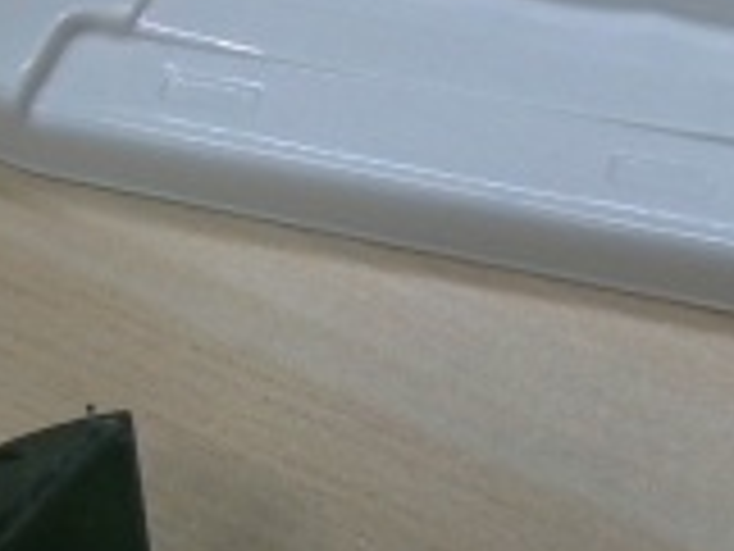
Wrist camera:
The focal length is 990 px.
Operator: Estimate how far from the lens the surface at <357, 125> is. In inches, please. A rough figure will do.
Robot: 5 inches
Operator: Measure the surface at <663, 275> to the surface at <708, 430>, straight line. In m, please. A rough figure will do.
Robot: 0.02 meters
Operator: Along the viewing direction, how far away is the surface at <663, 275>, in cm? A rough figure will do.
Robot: 11 centimeters
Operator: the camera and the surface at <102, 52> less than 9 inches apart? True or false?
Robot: true
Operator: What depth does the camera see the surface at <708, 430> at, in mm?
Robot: 100 millimeters
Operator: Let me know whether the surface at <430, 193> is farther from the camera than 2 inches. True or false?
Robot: true
